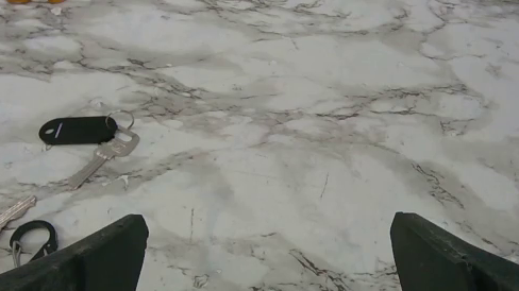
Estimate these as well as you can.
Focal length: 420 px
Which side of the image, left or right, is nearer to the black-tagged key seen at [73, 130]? Left.
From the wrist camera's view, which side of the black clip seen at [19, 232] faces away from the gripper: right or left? Left.
